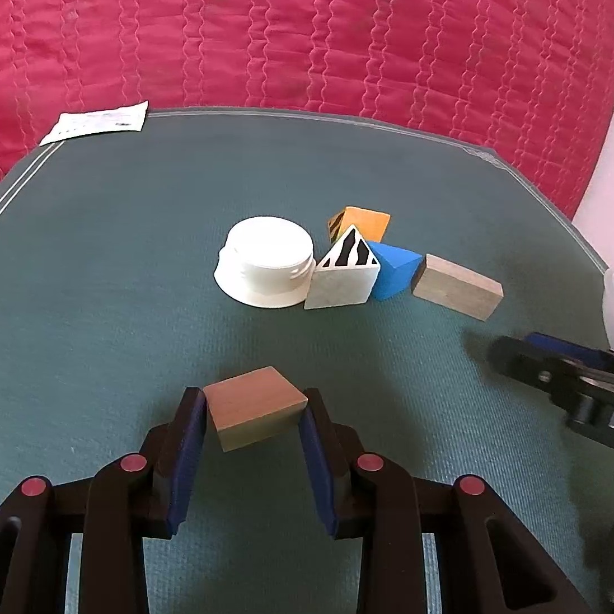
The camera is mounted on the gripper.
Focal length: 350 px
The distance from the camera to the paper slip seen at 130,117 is 40.8cm.
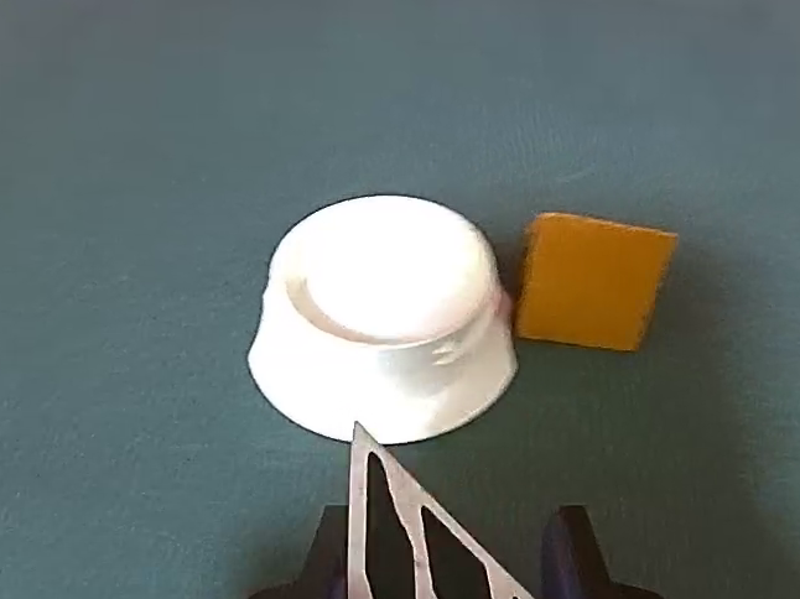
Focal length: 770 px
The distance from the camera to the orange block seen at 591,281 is 17.2cm.
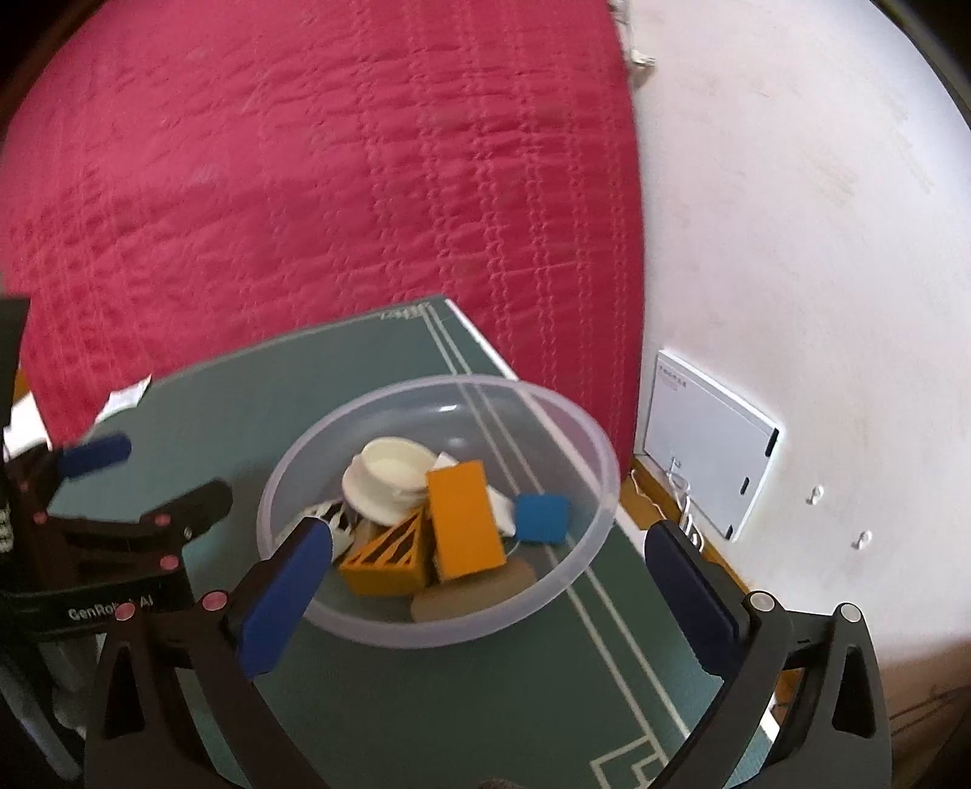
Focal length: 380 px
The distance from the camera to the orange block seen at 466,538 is 16.8cm.
